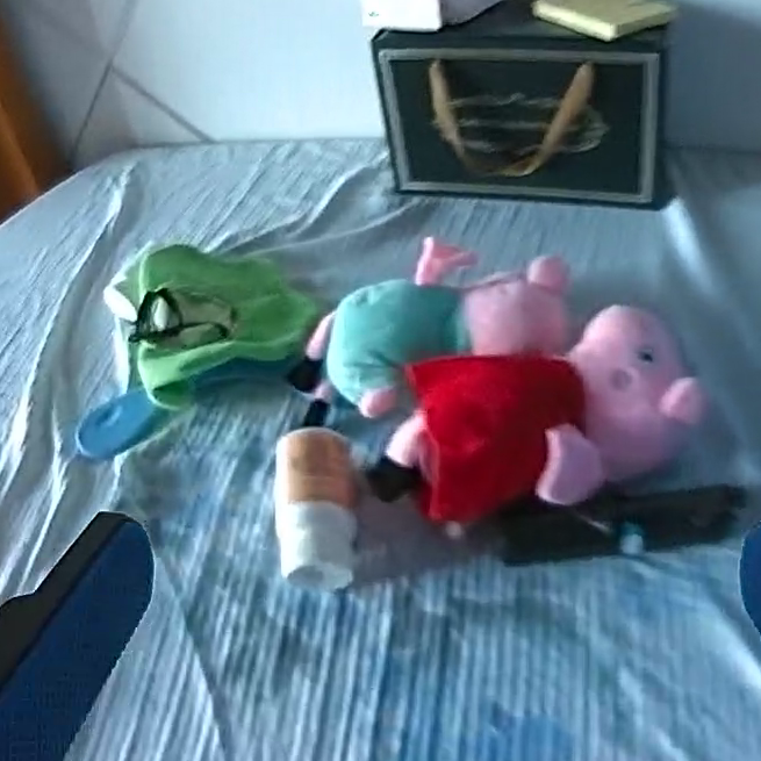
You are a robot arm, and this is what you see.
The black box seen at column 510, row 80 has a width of 0.264 m.
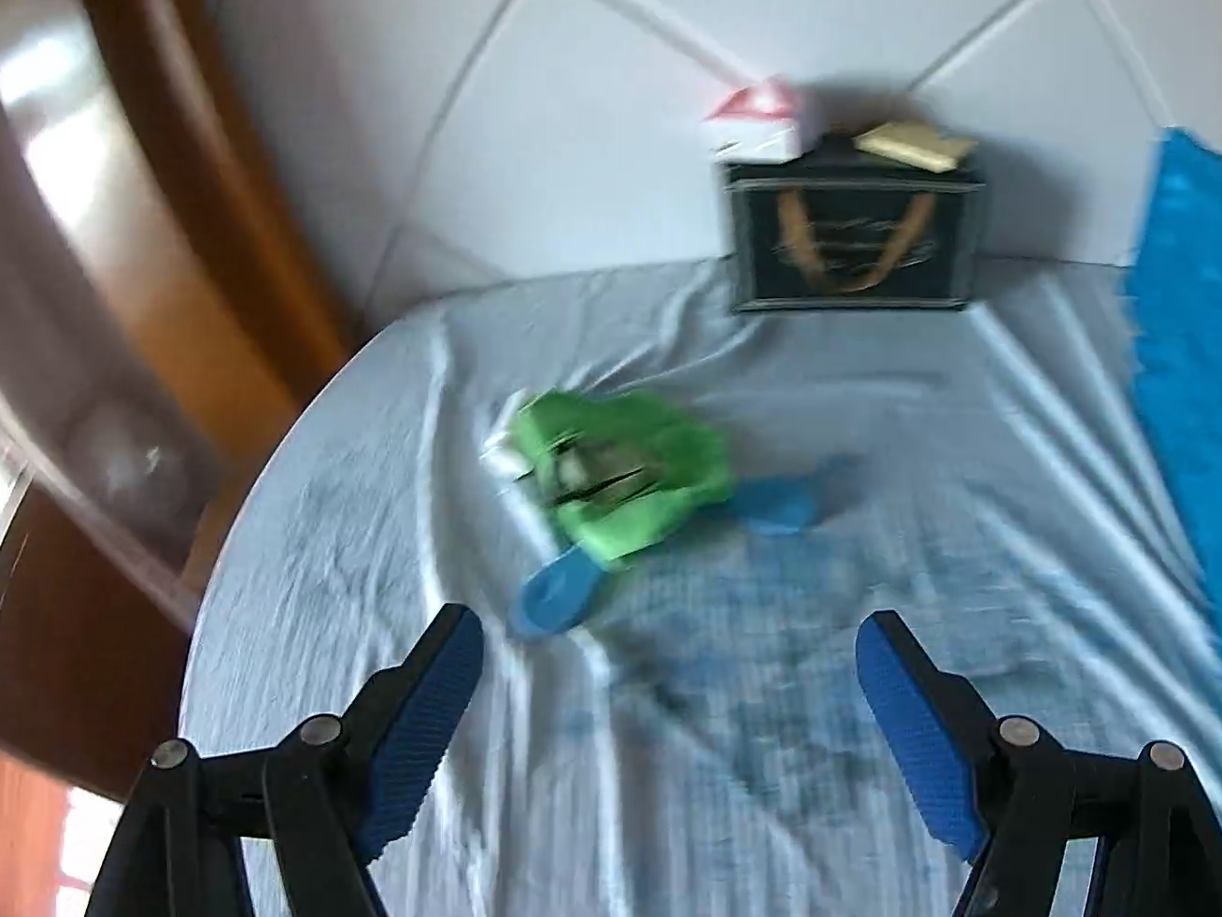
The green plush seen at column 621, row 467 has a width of 0.150 m.
